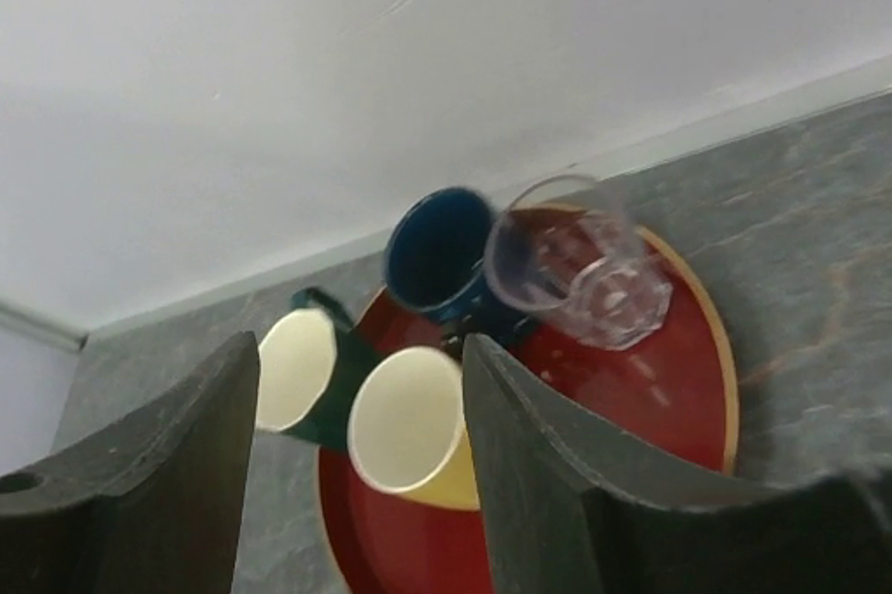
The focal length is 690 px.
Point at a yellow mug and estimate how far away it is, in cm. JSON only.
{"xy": [405, 431], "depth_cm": 38.2}
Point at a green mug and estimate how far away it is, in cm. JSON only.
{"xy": [316, 361], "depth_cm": 43.4}
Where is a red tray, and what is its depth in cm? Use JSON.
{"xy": [410, 559], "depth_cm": 45.4}
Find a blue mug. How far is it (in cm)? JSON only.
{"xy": [437, 244], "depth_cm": 48.8}
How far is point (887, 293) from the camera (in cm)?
34.2
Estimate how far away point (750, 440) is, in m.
0.355
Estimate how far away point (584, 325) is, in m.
0.397
